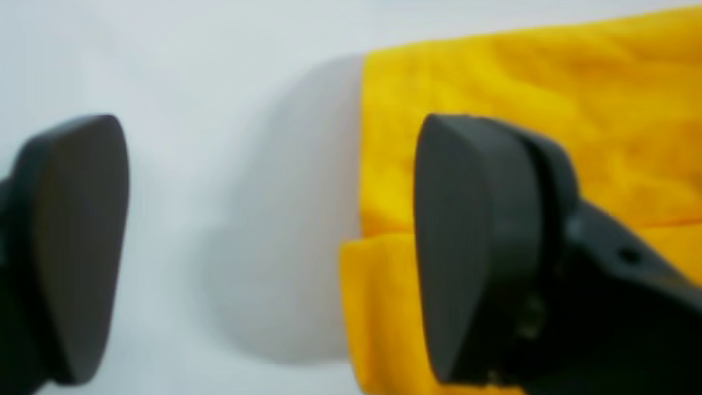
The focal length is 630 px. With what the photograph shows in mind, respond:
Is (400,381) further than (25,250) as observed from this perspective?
Yes

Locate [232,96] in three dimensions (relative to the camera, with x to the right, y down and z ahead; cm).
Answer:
(-4.2, -3.5, 21.4)

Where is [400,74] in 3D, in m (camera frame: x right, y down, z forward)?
(0.014, -0.037, 0.192)

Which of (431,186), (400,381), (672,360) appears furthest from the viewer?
(400,381)

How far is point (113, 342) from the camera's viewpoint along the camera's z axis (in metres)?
0.23

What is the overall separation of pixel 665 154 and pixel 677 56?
0.089 feet

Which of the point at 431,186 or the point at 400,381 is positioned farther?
the point at 400,381

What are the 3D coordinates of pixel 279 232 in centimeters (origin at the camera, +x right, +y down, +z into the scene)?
(-2.5, 1.2, 21.3)

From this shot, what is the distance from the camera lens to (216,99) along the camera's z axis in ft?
0.71

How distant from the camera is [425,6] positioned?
0.20 metres

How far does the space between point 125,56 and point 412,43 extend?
10.5 centimetres

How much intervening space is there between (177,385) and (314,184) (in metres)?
0.09

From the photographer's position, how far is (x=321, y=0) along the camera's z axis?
206mm

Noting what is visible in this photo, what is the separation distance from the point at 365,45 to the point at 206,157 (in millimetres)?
67

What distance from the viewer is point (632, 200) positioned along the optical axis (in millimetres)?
174

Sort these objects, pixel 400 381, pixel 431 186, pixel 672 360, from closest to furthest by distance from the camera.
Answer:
pixel 672 360, pixel 431 186, pixel 400 381

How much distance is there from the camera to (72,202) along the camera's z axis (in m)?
0.09

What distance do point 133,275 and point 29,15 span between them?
0.11 meters

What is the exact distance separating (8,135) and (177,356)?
0.11 metres

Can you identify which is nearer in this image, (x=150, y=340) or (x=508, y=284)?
(x=508, y=284)

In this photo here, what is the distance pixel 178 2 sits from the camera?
0.22m

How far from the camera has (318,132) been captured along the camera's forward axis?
209mm

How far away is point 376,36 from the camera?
7.98 inches
